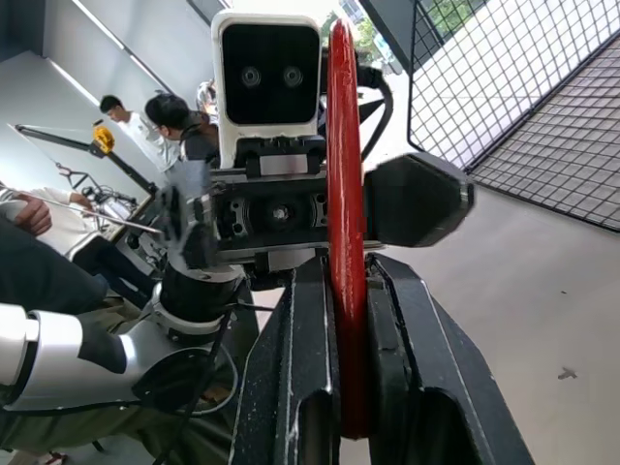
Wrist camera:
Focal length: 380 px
What's the distance to point 544,124 from the camera position? Measure in cm.
It's 33.7 centimetres away.
At what distance from the camera does point 540,313 appear? Measure in cm.
About 22.7 centimetres.
Depth reading at point 136,389? Measure in cm.
I'd say 29.8 centimetres.
For point 343,299 and point 531,165, whose distance to the camera is larger?
The farther one is point 531,165.
